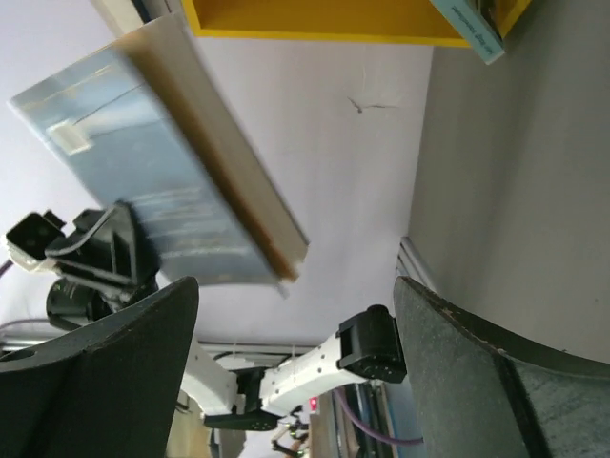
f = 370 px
What is the depth value of the spot at pixel (488, 186)? Give it in metres. Just the number.
Answer:
0.437
Is the spot at pixel (211, 384) out past 0.4 m from the camera? Answer yes or no.
Answer:
Yes.
Which of the spot at pixel (262, 128) or the spot at pixel (564, 65) is the shorter distance from the camera?
Answer:
spot at pixel (564, 65)
In this picture, how far from the camera is the spot at pixel (418, 406)? Give it in metres. Just the number.
Answer:
0.118
Distance from the spot at pixel (488, 186) to the spot at pixel (211, 384)? Give it in metres. Just the number.
Answer:
0.483
Would you say the spot at pixel (242, 218) is behind the spot at pixel (83, 197), depth-wise, from the camera's view? Answer yes or no.
Answer:
No.
